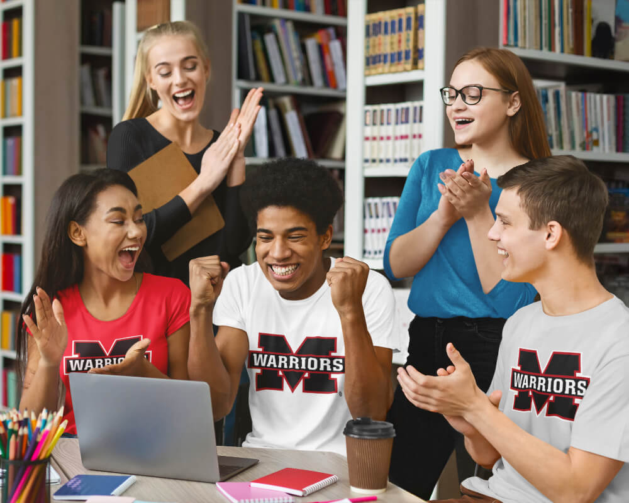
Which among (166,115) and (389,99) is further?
(389,99)

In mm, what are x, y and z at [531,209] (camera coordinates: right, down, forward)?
(455, -89, 1500)

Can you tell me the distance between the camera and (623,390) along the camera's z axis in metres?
1.30

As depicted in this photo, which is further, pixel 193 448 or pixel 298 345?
pixel 298 345

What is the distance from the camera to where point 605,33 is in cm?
298

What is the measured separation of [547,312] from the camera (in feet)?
4.97

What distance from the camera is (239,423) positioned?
6.41ft

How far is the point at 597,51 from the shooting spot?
2.97 meters

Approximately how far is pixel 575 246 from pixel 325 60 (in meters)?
2.73

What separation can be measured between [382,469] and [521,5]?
204 cm

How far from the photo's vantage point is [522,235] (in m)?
1.50

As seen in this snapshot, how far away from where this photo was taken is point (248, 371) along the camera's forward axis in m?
1.83

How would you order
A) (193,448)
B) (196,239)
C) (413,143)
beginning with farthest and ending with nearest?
(413,143), (196,239), (193,448)

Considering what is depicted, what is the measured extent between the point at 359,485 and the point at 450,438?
0.77 metres

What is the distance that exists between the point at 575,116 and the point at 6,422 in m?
2.53

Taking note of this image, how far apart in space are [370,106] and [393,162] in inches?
9.7

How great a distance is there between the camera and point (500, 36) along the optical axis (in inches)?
104

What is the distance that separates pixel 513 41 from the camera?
266 cm

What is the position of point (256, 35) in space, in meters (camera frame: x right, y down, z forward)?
(-0.30, -1.12, 3.69)

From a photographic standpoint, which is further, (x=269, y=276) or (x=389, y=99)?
(x=389, y=99)

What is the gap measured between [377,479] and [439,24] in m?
1.76

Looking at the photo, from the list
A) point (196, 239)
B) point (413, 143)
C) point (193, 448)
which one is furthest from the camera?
point (413, 143)

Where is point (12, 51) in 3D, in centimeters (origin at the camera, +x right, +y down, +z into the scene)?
(-182, -121, 430)
